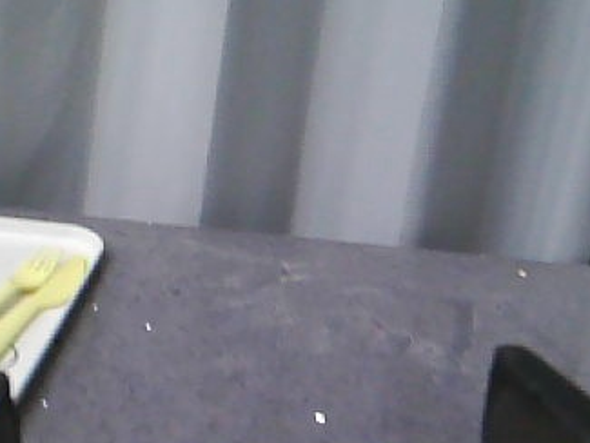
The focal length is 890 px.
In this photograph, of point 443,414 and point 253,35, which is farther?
point 253,35

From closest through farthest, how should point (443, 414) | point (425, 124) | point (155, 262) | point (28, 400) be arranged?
point (28, 400), point (443, 414), point (155, 262), point (425, 124)

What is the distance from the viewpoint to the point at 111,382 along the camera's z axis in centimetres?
52.5

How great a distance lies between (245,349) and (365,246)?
19.9 cm

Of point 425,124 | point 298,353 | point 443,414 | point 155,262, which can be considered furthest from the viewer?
point 425,124

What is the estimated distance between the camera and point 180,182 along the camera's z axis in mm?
756

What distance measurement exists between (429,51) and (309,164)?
136mm

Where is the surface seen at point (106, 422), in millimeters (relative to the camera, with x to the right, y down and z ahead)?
(-103, 110, 491)

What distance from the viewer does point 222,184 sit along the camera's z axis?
0.753 m

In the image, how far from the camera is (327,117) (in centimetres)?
73.3

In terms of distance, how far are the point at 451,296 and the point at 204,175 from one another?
0.735 feet

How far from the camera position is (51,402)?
0.501m

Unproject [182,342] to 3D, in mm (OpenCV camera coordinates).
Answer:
(-73, 78, 576)

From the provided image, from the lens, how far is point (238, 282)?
65.9cm

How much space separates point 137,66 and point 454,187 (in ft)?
0.929

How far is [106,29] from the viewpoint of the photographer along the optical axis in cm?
72.4

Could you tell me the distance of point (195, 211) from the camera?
761mm

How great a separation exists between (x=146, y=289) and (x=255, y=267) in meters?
0.091

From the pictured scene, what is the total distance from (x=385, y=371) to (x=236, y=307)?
11.6 cm

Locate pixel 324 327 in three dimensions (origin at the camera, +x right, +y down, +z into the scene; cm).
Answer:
(1.9, 7.2, 61.3)

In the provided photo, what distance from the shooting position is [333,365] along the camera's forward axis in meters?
0.569

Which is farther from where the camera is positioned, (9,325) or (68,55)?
(68,55)
